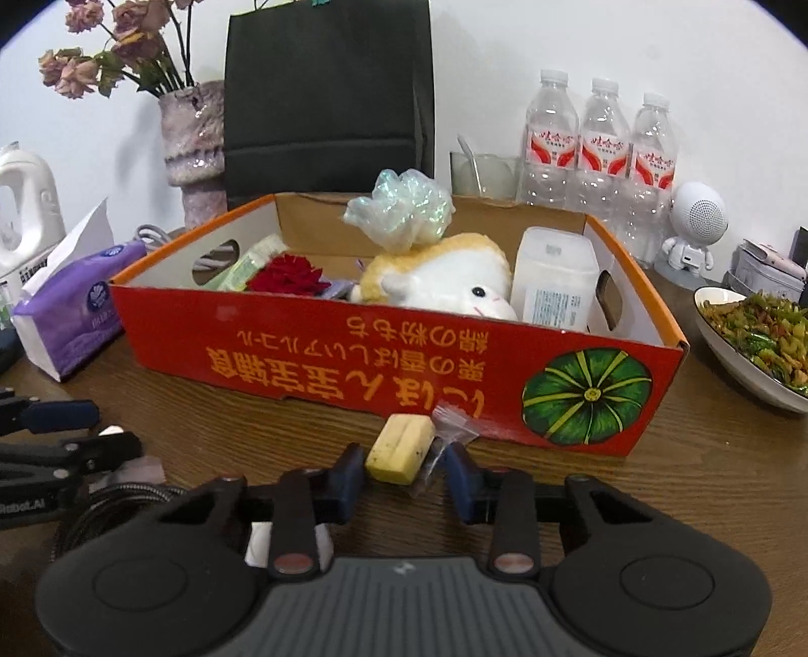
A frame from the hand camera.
(1) Would the small yellow block located at (399, 450) have a smaller row number than the plush toy in an image array where row 0 is the top?
Solution: No.
(2) If the image were displayed upside down on a monitor, which of the plush toy or the small yellow block located at (399, 450) would a viewer see further up the screen?
Solution: The small yellow block.
